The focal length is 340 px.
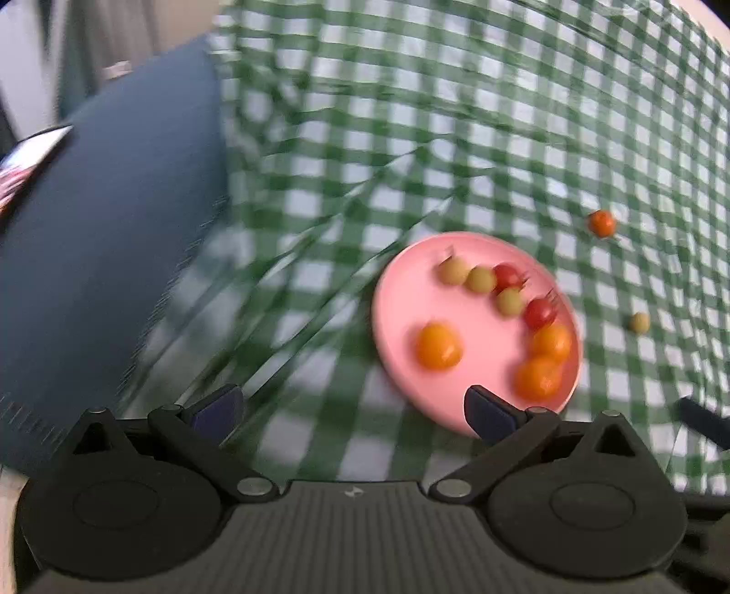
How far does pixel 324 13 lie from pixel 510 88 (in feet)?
0.969

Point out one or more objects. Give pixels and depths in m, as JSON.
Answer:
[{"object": "orange tomato", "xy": [601, 223], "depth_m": 0.360}, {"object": "dark blue cushion", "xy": [105, 238], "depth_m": 0.172}, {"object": "yellow-green fruit", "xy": [640, 322], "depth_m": 0.290}, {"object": "pink plate", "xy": [406, 293], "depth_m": 0.298}]

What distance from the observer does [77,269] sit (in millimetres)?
153

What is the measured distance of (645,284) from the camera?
0.342 metres

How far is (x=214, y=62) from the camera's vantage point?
0.263 meters

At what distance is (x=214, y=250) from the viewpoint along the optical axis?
0.949 ft

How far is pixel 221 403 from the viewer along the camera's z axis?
115mm

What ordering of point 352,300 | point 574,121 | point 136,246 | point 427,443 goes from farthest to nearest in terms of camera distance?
point 574,121 → point 352,300 → point 427,443 → point 136,246

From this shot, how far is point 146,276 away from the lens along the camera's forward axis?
0.215 meters

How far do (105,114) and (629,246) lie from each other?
25.52 inches

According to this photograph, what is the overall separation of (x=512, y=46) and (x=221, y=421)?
22.78 inches

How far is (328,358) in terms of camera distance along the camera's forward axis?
26.8 cm

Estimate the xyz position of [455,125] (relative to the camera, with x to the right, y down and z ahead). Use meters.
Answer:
(0.145, -0.261, 0.431)

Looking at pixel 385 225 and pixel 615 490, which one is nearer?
pixel 615 490

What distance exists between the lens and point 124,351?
196mm

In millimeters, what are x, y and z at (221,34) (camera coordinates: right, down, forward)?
(-163, -328, 288)

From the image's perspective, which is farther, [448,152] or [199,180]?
[448,152]

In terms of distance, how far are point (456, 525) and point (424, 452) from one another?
0.202m
